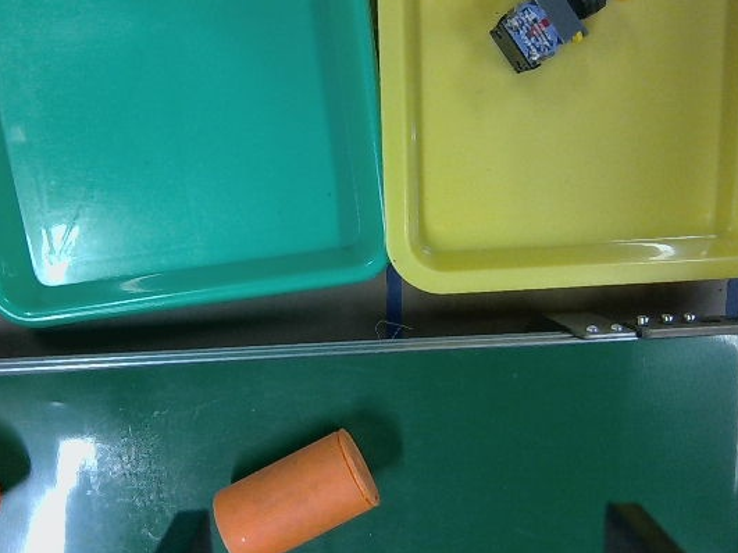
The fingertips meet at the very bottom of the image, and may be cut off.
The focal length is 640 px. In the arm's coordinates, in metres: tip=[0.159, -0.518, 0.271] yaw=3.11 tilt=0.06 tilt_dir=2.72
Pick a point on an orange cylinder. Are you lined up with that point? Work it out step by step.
Orange cylinder: at (320, 487)
Going straight down, the gripper lands at: (357, 350)
Offset right in the image: about -0.023 m
Offset up in the image: about -0.070 m
Image right, in the arm's axes = (cos(yaw), sin(yaw)) = (cos(3.11), sin(3.11)) = (-1.000, 0.032)
Image up, in the arm's axes = (-sin(yaw), cos(yaw)) = (-0.032, -1.000)
Move = offset right * image right + offset up * image up = -0.023 * (-1.000, 0.032) + (-0.070) * (-0.032, -1.000) = (0.025, 0.069) m
New position = tip + move = (0.159, -0.518) + (0.025, 0.069) = (0.184, -0.449) m
Distance to move = sqrt(0.025^2 + 0.069^2) = 0.073 m
Lined up (within 0.02 m)? 0.073 >= 0.02, so no
